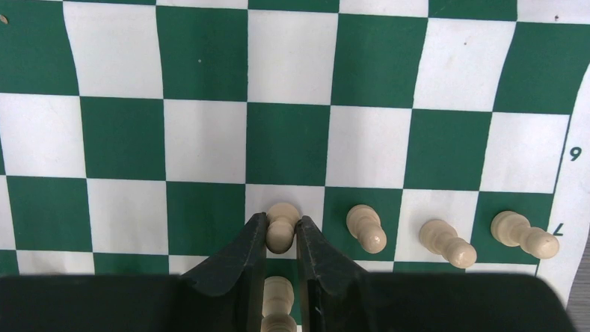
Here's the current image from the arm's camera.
Where is the small cream wooden pawn at <514, 232> left-right relative to the gripper fingers, and how far?
Answer:
4.2 inches to the right
distance left right from fingers to the board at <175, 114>?
Answer:
1.8 inches to the left
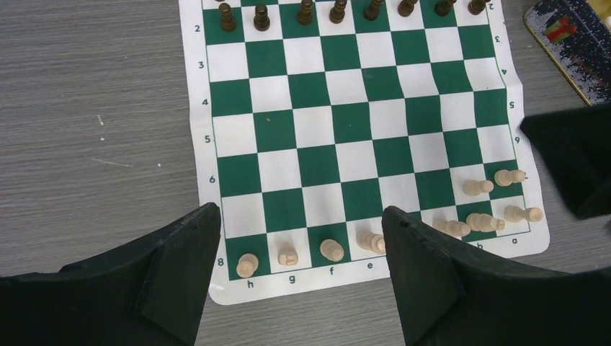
Where is the small cream wooden pawn at <516, 214> left-right relative to the gripper fingers, and how far?
Answer:
8.1 inches to the right
distance left right from fingers to the board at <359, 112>?
Answer:
2.2 inches to the right
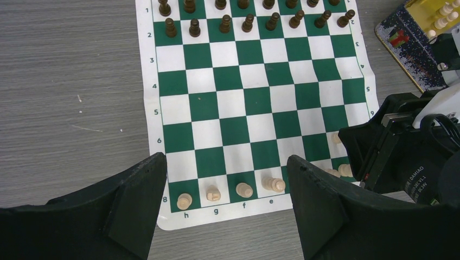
Where is the board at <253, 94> left-right relative to the gripper fingers, and how far?
Answer:
1.4 inches to the right
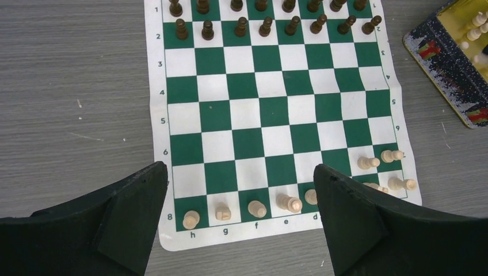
Where is the small cream wooden pawn at <192, 215> left-right relative to the gripper fingers, and how far?
Answer:
2.1 inches to the left
